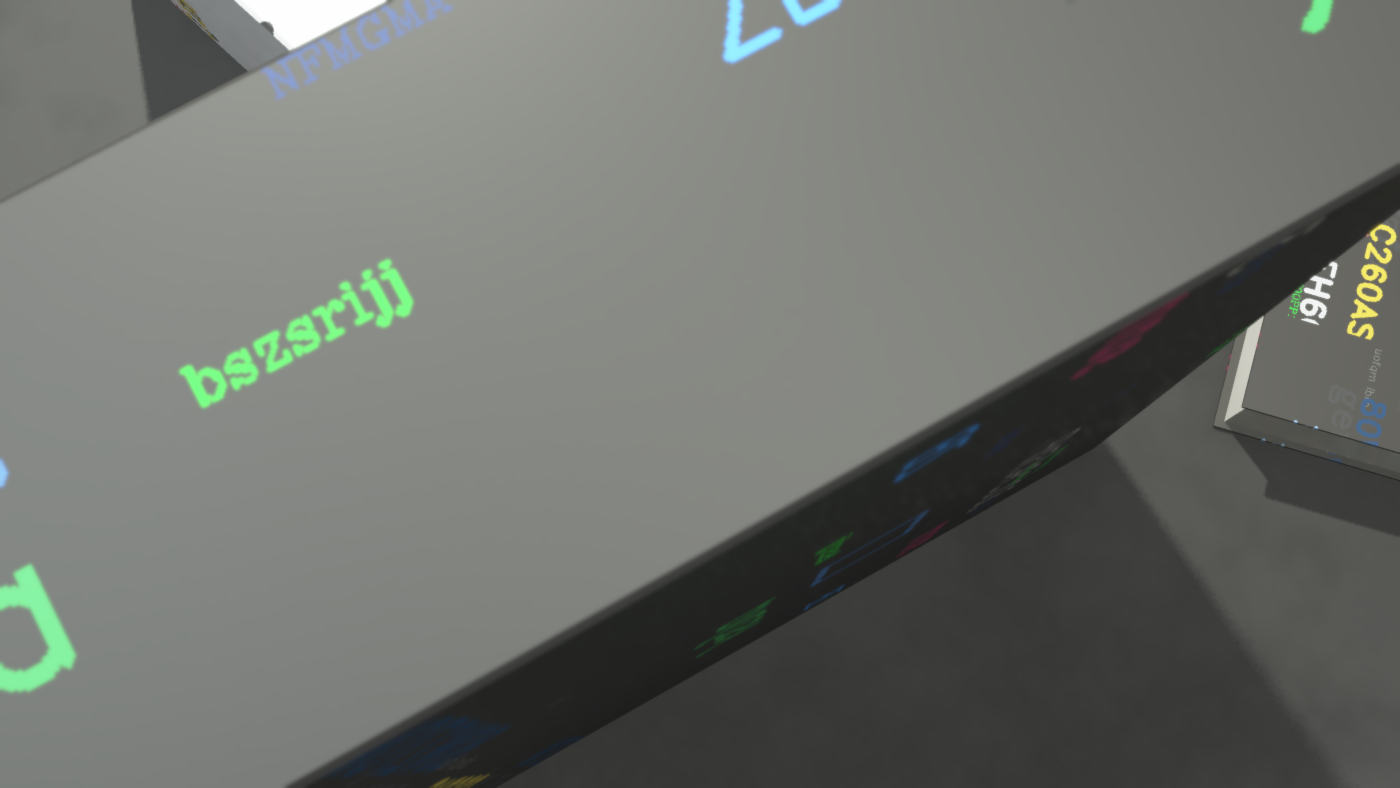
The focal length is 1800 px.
Measured from the camera, point (231, 229) is 169 mm away.
The estimated distance from point (231, 229) to point (26, 538) is 34 mm.
The depth of point (1364, 375) is 362 mm.
Of point (899, 325) and point (1250, 623), the camera is closer to point (899, 325).
The distance separating point (1364, 375) and point (398, 644) is roughly 258 mm.
The distance from the camera to point (26, 538) is 163 mm.
Of point (1234, 399) and point (398, 644), nearest the camera position is point (398, 644).
The vector from point (899, 325) to point (1250, 623) has a length of 234 mm.
